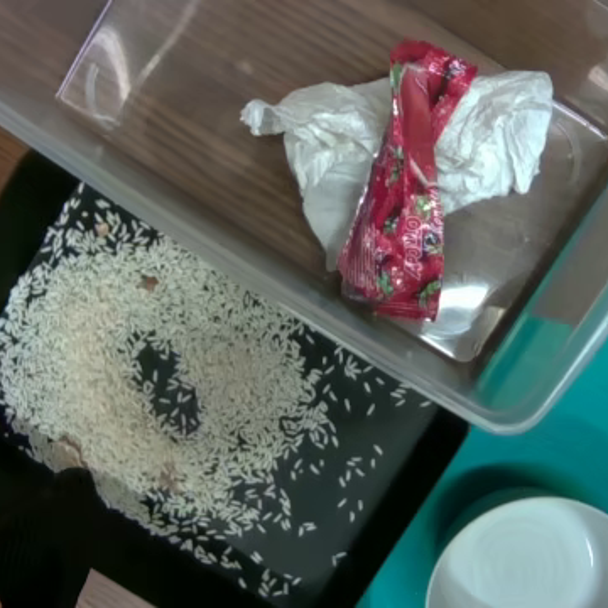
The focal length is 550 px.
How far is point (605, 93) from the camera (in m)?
0.316
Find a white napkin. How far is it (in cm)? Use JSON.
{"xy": [331, 117], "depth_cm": 26.0}
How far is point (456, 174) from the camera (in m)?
0.270
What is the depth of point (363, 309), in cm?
30.0
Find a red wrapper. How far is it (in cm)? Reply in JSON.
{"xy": [390, 262], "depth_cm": 26.9}
